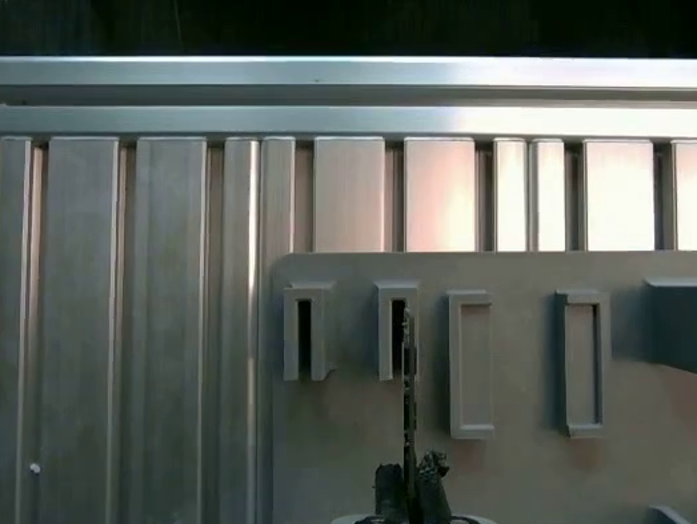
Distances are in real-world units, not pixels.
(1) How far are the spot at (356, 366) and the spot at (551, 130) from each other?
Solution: 13.3 centimetres.
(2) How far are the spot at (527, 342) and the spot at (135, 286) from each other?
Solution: 17.1 centimetres.
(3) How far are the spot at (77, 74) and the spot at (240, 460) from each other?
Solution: 18.6 centimetres.
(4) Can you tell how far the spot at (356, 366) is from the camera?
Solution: 22.3 centimetres.
